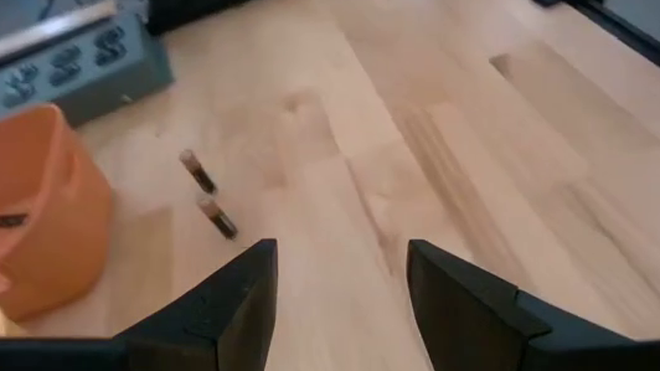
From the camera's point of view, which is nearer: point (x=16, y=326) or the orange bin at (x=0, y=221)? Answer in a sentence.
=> From the camera's viewpoint, the closer of point (x=16, y=326) and the orange bin at (x=0, y=221) is point (x=16, y=326).
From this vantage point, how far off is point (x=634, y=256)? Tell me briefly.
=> The depth of point (x=634, y=256) is 215 millimeters.
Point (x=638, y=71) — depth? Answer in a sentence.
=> From the look of it, point (x=638, y=71) is 291 millimeters from the camera.
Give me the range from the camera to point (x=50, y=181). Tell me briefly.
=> The z-distance from the camera to point (x=50, y=181) is 237 millimeters.
